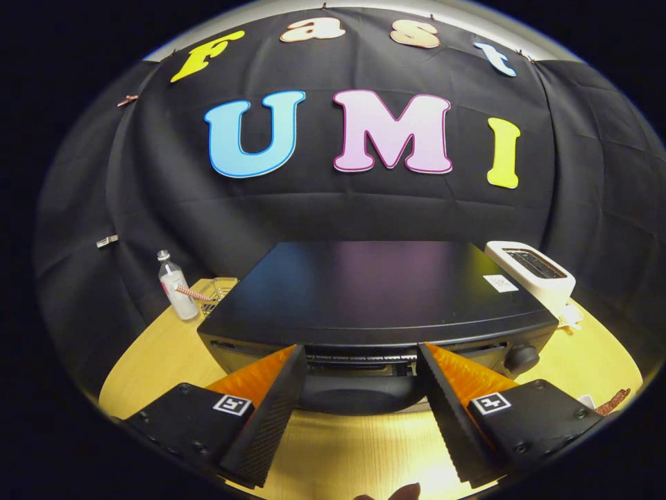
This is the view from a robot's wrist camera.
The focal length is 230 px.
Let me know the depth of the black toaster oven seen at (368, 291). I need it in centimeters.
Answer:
Depth: 20.1cm.
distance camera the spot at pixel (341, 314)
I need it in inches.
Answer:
The depth is 6.8in.
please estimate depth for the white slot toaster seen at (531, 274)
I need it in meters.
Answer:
Around 0.254m.
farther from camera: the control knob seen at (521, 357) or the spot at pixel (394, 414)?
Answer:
Farther: the spot at pixel (394, 414)
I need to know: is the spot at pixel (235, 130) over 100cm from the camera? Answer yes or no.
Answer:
no
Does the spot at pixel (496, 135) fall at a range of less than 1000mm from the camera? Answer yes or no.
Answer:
yes
